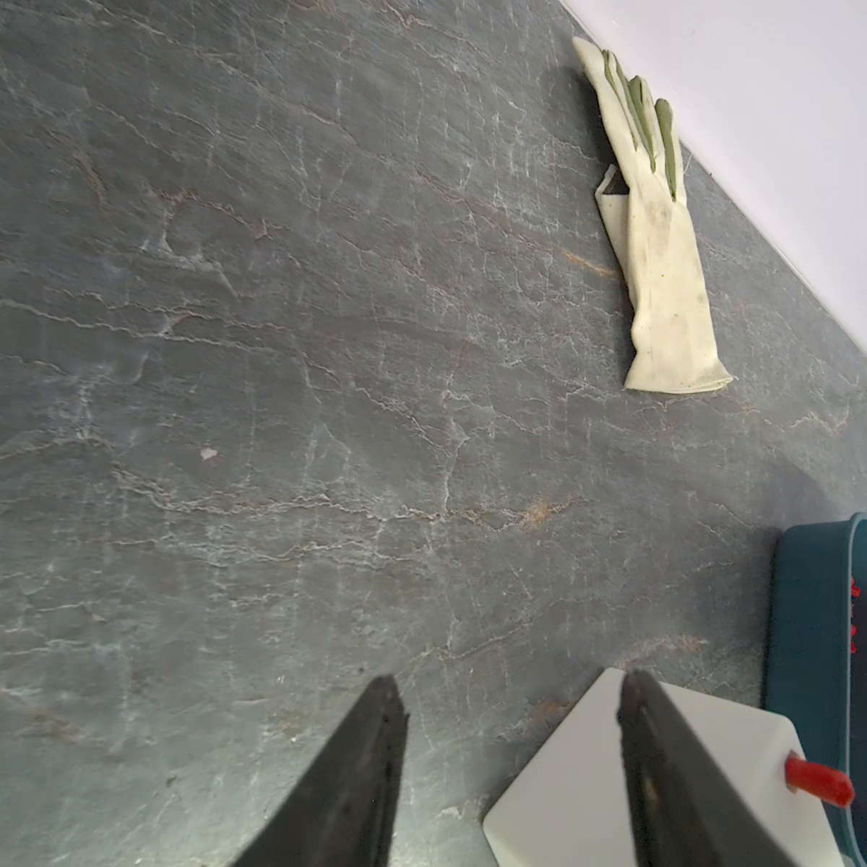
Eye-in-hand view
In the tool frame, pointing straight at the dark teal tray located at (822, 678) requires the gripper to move down.
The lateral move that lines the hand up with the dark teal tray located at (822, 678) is 23.7 cm to the right.
